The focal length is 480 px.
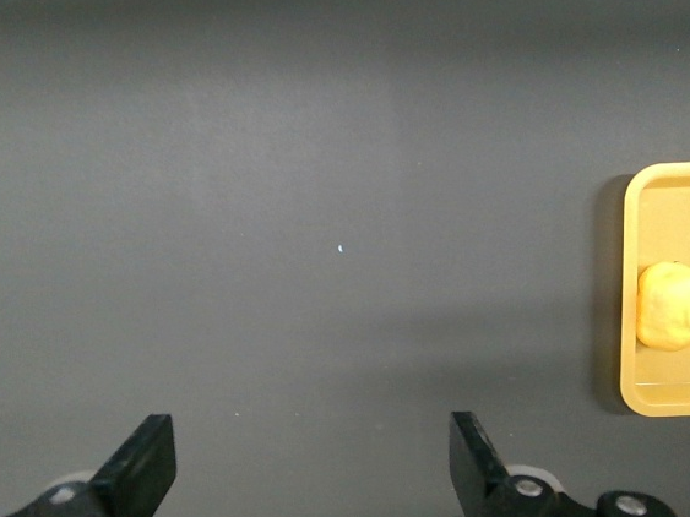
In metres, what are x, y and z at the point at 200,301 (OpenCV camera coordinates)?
(-0.158, 0.048, 0.518)

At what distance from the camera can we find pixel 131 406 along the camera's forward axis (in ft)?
1.739

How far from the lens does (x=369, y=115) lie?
49.9 centimetres

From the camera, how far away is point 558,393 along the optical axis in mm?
524

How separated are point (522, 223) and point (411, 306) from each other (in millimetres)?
149

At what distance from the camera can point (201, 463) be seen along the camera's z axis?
53.5cm

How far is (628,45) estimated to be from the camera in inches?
19.29

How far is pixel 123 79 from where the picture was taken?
1.634ft

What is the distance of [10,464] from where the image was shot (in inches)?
21.17

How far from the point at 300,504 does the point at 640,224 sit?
1.590ft

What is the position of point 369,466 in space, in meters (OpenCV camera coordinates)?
(0.028, 0.236, 0.534)

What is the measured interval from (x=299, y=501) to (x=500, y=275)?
0.343 metres

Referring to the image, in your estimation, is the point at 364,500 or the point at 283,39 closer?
the point at 283,39

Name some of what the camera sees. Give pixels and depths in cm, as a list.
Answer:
- potato (672, 306): 46.3 cm
- tray (669, 186): 49.6 cm

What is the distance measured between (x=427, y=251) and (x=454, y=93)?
0.549ft

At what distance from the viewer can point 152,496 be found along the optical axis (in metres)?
0.133

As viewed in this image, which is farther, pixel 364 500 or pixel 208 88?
pixel 364 500

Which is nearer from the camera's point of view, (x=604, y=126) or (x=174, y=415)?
(x=604, y=126)
